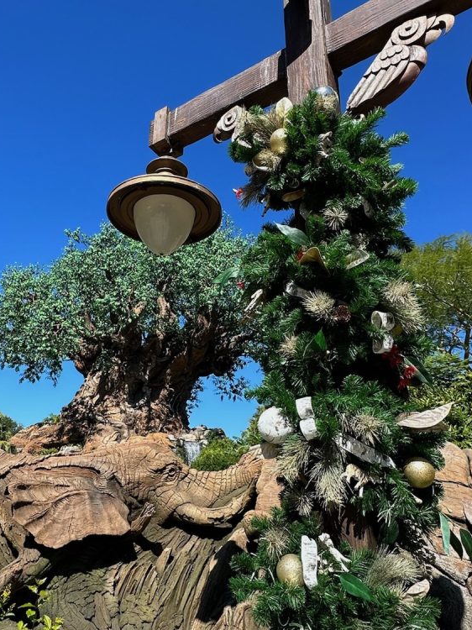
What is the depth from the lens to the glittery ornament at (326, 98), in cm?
194.5
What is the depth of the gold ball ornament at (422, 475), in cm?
155.8
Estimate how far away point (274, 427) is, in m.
1.660
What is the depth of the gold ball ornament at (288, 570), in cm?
150.2
